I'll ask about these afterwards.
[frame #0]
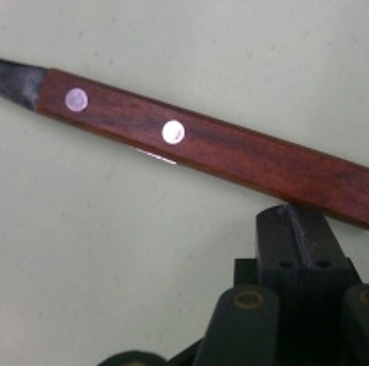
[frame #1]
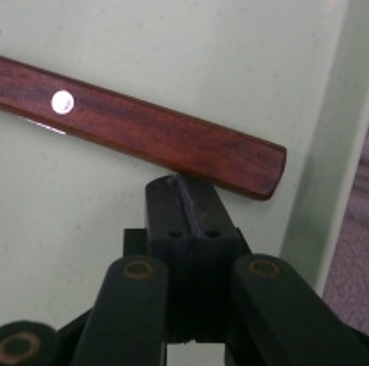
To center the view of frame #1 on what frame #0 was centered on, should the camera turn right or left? left
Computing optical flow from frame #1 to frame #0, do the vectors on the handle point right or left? right
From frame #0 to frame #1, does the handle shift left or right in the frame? left
